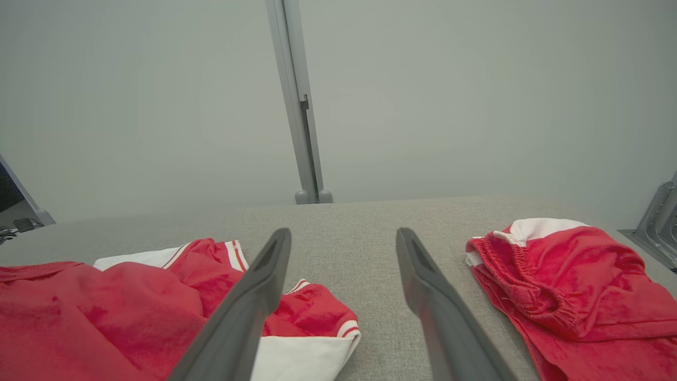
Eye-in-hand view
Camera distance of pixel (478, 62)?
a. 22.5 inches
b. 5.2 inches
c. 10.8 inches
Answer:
a. 22.5 inches
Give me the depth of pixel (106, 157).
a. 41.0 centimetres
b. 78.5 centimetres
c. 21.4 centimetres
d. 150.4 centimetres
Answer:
b. 78.5 centimetres
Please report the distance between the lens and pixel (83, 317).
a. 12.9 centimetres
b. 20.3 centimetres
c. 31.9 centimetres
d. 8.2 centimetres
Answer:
b. 20.3 centimetres
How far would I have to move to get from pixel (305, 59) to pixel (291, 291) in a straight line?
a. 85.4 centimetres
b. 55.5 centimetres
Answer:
b. 55.5 centimetres
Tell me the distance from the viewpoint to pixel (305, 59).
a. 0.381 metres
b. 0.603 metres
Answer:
b. 0.603 metres
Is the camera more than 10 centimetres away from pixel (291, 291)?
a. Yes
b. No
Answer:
a. Yes
